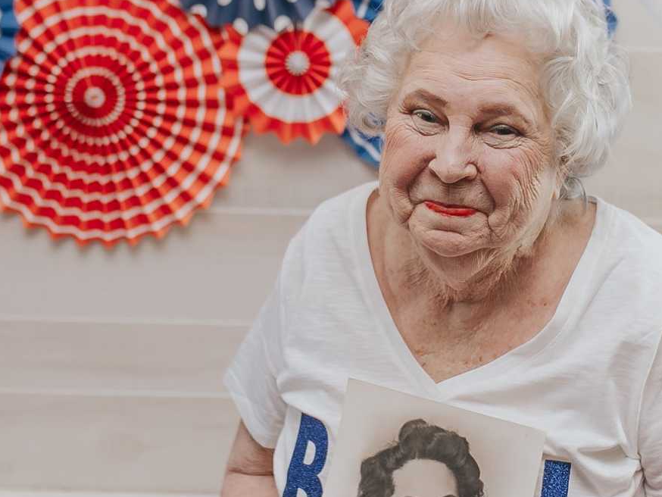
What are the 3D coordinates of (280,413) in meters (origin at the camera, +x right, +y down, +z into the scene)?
(-0.06, 0.20, 1.47)

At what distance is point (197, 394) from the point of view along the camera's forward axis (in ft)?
7.81

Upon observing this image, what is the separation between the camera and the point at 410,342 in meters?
1.33

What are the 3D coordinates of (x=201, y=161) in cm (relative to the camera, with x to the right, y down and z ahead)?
(-23, -16, 225)

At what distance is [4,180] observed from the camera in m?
2.27

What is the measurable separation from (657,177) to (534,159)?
45.1 inches

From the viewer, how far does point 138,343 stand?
2357mm

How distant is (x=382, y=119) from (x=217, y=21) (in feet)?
2.97

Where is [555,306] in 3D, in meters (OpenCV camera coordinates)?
(0.24, 0.06, 1.29)

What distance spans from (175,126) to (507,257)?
1090mm

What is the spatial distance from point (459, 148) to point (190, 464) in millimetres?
1379

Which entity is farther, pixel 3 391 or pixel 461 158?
pixel 3 391

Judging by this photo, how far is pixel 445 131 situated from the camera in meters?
1.23

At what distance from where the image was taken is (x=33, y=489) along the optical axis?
243 cm

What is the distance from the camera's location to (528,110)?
121 cm

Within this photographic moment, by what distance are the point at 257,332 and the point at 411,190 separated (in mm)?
329

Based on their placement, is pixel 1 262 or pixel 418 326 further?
pixel 1 262

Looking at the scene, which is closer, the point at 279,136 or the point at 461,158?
the point at 461,158

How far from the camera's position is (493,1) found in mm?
1210

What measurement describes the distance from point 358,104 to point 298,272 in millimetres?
212

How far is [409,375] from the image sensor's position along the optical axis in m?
1.31
